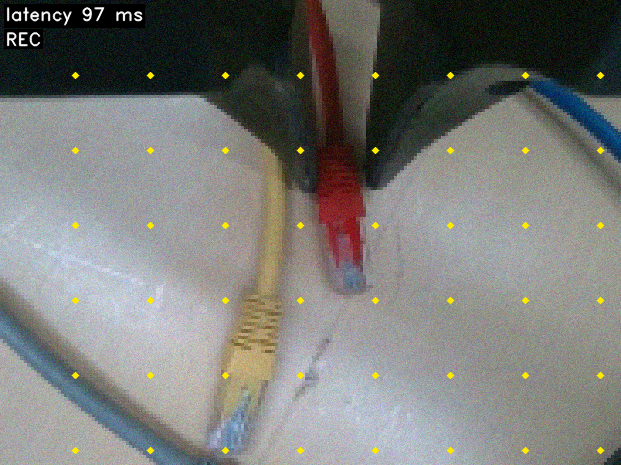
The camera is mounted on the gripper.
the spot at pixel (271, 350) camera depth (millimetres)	137
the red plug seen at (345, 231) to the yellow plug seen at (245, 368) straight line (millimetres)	47
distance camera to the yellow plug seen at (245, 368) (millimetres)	134
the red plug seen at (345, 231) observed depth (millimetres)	142
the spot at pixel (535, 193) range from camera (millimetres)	155
